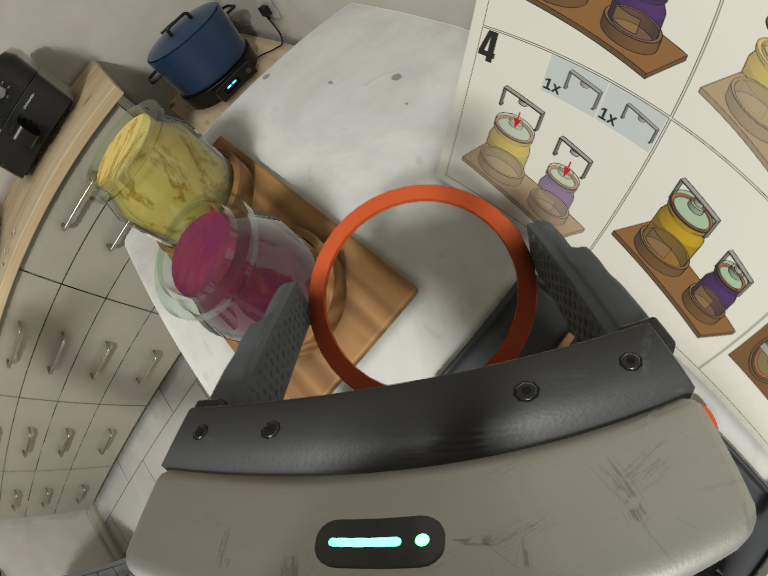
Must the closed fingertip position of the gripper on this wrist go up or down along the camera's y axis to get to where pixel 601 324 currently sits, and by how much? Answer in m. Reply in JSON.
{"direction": "down", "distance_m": 0.017}

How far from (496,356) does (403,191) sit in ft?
0.289

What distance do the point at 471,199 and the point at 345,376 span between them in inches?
3.86

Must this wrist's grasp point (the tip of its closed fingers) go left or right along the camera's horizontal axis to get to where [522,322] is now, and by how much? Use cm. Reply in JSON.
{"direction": "right", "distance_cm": 4.4}

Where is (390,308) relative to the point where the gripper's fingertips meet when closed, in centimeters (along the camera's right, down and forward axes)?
(-0.8, 2.3, 11.6)

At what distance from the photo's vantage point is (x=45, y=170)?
546 mm

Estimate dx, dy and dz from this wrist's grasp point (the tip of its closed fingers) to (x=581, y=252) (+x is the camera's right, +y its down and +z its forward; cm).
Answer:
(5.4, -0.5, -4.7)

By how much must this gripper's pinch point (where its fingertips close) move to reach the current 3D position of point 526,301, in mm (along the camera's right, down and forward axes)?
(46, 13, -15)

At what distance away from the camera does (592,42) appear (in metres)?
0.142

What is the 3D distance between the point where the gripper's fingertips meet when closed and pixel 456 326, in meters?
0.125

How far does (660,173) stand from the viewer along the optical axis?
157mm

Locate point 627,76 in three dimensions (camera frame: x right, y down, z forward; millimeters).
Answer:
(139, -121, 140)

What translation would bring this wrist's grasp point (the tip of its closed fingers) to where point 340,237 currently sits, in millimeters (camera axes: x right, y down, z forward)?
(-34, -17, 15)

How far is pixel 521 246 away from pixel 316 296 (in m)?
0.096

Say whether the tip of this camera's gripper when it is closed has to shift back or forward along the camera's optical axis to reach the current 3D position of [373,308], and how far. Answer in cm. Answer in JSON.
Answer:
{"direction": "forward", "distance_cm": 12.0}

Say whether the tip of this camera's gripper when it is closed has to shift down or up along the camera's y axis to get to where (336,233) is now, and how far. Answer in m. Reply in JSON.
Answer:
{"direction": "up", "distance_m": 0.019}

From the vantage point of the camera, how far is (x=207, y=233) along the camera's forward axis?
19.4 centimetres

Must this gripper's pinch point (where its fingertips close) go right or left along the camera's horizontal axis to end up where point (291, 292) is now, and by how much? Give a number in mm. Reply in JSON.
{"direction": "left", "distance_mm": 53}

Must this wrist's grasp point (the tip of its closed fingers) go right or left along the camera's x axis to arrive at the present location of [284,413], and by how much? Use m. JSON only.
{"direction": "left", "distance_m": 0.034}

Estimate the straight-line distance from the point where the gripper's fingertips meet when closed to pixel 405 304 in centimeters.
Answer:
11.9
